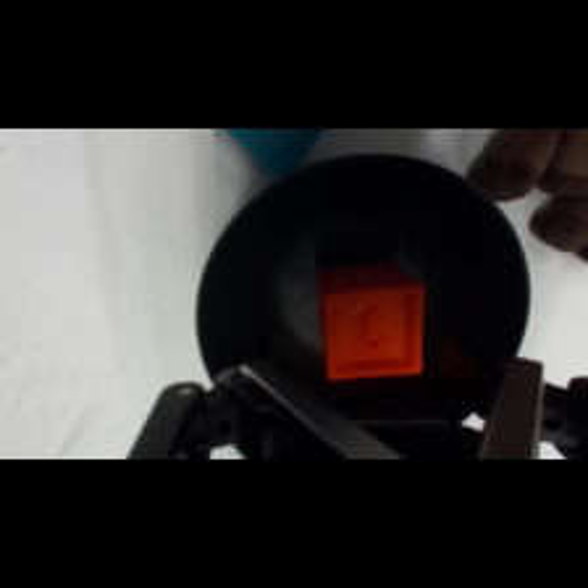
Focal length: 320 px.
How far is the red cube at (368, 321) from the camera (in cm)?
18.2
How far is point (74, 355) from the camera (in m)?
0.235
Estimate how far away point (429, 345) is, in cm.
22.0
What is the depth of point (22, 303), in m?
0.222
